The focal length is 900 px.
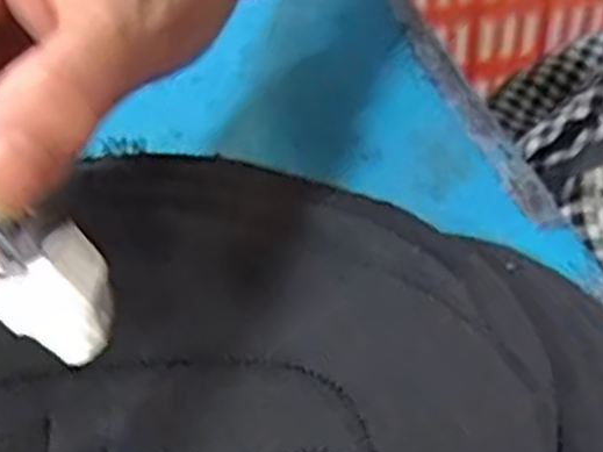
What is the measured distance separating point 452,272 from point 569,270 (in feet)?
0.145

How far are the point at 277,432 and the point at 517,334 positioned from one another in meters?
0.071

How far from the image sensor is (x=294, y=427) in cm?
21.2

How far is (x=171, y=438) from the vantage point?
0.689 feet

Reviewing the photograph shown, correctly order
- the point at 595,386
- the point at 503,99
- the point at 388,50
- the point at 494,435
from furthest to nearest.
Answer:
the point at 503,99, the point at 388,50, the point at 595,386, the point at 494,435

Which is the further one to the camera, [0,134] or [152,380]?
[152,380]

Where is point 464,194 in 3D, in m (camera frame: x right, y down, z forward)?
(0.054, -0.010, 0.299)

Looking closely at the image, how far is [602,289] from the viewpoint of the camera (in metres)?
0.267

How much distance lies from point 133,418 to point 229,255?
0.056m

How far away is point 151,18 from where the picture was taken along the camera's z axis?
19.4 cm

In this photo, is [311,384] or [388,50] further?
[388,50]

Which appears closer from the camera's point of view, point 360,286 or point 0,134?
point 0,134

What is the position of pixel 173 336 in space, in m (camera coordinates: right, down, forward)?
(-0.033, 0.029, 0.231)

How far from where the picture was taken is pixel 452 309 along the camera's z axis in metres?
0.239

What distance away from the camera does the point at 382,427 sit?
21.2cm

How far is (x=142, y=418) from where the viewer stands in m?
0.214

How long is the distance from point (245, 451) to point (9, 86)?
9.7 centimetres

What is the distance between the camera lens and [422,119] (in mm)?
330

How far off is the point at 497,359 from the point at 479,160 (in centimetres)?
10.1

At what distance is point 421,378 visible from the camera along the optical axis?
22.2 cm

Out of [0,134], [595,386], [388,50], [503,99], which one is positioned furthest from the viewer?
[503,99]

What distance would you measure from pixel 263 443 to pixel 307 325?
0.035 metres

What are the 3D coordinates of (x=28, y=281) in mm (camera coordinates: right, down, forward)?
(-53, 11, 175)
